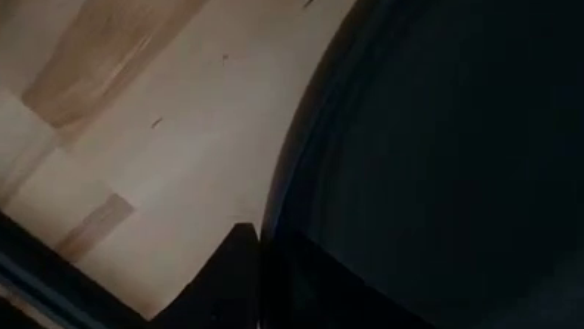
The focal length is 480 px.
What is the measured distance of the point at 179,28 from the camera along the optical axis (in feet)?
0.55

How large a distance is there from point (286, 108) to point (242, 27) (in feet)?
0.11

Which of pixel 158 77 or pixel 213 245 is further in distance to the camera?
pixel 213 245

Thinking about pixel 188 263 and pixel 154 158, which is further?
pixel 188 263

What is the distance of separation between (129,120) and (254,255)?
4.65 inches

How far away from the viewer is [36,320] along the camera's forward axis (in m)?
0.24

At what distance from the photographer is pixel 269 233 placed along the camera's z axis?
0.10 metres

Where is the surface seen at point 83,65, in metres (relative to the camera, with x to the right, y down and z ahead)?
(-0.079, -0.038, 0.172)

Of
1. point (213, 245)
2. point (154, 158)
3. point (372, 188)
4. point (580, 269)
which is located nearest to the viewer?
point (372, 188)

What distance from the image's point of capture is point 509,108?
13.3cm

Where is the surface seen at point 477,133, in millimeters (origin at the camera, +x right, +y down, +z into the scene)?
(47, -8, 131)

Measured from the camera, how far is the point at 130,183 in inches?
7.80

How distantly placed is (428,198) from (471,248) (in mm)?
26

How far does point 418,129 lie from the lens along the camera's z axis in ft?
0.40

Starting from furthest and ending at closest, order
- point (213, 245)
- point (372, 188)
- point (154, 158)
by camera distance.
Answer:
point (213, 245), point (154, 158), point (372, 188)

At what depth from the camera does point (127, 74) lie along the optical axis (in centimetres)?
17.4

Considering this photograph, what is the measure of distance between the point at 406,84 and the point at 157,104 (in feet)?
0.33

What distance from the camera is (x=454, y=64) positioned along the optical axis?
0.12 meters

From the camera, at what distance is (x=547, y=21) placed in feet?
0.41

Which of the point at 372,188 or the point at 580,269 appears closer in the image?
the point at 372,188

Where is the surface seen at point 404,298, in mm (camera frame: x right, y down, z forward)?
(31, 38, 141)

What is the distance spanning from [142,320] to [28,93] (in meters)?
0.13

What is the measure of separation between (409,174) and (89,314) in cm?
17.0
